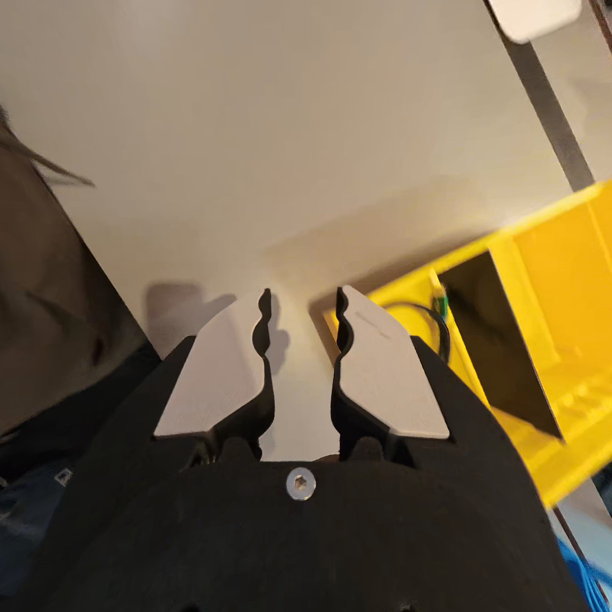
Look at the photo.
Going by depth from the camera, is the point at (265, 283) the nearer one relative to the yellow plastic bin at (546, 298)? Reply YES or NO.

YES

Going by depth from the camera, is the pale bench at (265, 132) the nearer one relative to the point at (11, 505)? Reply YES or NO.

YES

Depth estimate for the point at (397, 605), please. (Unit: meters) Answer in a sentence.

The camera sees the point at (397, 605) at a depth of 0.037 m.

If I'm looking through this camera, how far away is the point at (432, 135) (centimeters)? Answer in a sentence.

In this image, the depth of the point at (432, 135) is roughly 31.8 cm.

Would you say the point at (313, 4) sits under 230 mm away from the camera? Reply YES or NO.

NO

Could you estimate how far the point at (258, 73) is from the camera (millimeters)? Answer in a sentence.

The camera is separated from the point at (258, 73) by 273 mm.

